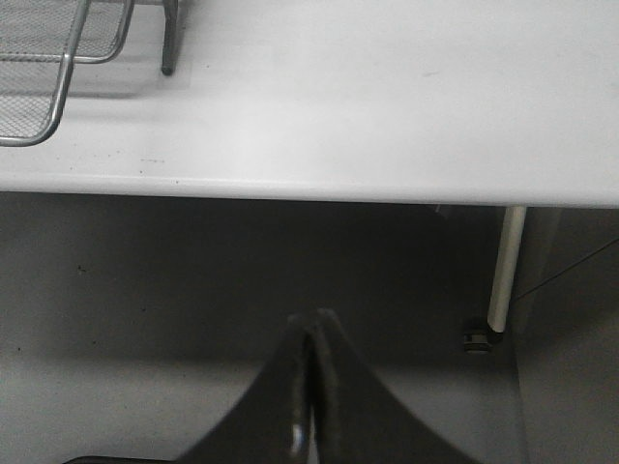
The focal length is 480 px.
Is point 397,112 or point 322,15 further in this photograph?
point 322,15

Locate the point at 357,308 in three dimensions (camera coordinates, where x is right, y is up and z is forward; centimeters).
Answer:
(12.1, -20.9, 113.1)

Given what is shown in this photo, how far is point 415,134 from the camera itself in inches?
16.52

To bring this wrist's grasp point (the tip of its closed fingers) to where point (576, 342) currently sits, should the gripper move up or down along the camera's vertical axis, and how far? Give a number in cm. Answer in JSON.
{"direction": "down", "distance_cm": 14.9}

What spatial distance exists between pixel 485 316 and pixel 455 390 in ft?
0.618

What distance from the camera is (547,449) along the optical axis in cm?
81.9

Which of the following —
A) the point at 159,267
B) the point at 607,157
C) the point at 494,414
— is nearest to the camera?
the point at 607,157

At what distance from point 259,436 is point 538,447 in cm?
97.9

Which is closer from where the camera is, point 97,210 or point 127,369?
point 127,369

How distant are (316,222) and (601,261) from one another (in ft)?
2.222

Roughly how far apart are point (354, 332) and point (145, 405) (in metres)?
0.486

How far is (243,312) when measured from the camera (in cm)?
112.5

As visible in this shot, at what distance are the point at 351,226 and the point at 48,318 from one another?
74.8 cm

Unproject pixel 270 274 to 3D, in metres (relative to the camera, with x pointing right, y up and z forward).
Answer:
(-0.088, -0.130, 1.162)

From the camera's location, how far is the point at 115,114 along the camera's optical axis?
16.69 inches

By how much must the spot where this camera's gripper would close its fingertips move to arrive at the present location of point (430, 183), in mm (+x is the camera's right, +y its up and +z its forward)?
(102, 64, 285)

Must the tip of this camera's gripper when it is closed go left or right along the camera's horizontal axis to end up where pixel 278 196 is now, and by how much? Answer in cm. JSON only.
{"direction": "left", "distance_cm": 2.7}

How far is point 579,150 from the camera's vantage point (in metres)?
0.415

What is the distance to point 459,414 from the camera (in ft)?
3.394

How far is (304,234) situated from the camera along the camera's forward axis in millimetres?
1199

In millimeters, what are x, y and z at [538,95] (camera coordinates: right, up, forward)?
(211, 115, 438)

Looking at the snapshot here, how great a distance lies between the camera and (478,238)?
120.2cm

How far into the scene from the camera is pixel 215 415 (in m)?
1.032

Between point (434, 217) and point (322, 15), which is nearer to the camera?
point (322, 15)

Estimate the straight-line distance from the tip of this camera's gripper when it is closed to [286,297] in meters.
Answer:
1.036

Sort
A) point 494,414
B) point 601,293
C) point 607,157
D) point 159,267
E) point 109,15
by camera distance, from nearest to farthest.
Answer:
point 607,157 < point 109,15 < point 601,293 < point 494,414 < point 159,267

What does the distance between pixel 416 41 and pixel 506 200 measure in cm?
17.9
